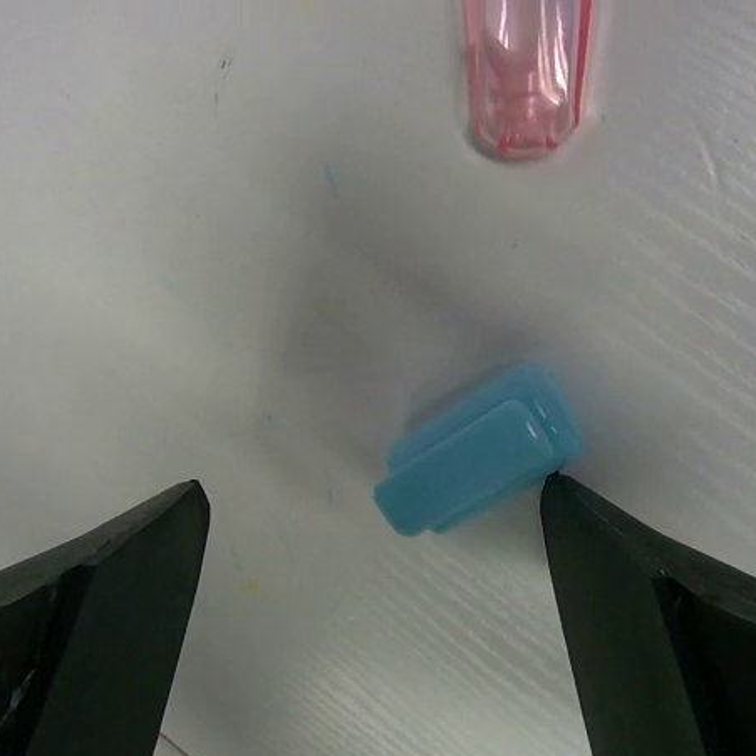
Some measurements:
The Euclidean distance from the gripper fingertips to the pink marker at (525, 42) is 10 cm.
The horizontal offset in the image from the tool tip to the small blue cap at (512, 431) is 3 cm to the right.
